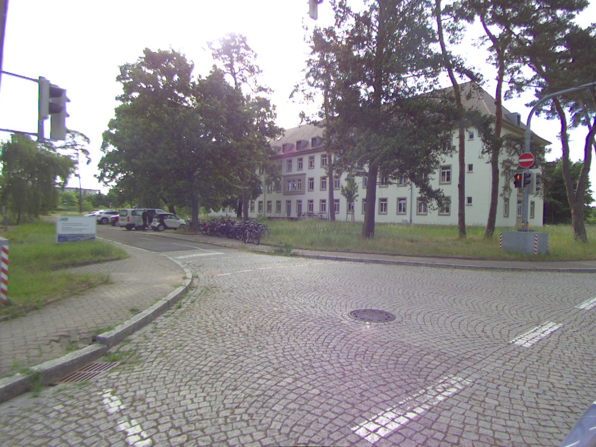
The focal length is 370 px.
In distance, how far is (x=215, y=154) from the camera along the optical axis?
1194 inches

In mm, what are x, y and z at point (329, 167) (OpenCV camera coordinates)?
(1615, -2814, 19099)

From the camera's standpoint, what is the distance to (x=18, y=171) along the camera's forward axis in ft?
93.7

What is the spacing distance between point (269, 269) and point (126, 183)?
41.3 meters

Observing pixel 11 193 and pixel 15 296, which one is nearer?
pixel 15 296

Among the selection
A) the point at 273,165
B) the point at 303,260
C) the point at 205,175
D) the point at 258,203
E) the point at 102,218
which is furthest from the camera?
the point at 258,203

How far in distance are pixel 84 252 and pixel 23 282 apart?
19.3 ft

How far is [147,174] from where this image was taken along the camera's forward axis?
79.4ft

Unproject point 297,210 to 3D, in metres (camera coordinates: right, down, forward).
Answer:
(-0.03, -2.18, 63.36)

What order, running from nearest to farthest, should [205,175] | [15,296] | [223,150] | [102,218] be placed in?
1. [15,296]
2. [223,150]
3. [205,175]
4. [102,218]

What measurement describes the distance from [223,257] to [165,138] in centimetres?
1706

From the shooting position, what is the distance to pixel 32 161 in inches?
1139

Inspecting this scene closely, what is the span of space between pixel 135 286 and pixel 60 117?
3261 millimetres

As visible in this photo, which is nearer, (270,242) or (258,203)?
(270,242)

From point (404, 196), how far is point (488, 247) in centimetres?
3041

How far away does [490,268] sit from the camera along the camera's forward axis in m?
11.9

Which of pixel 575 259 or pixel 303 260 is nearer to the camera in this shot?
pixel 303 260

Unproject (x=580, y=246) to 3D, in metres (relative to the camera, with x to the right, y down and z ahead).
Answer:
(13.21, 1.04, 16.96)

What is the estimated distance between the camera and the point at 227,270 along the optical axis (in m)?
10.3

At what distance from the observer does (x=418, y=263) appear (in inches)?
503

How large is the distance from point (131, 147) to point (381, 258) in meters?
18.6

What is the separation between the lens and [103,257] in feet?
39.5

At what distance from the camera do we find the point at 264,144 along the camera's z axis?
6462 cm
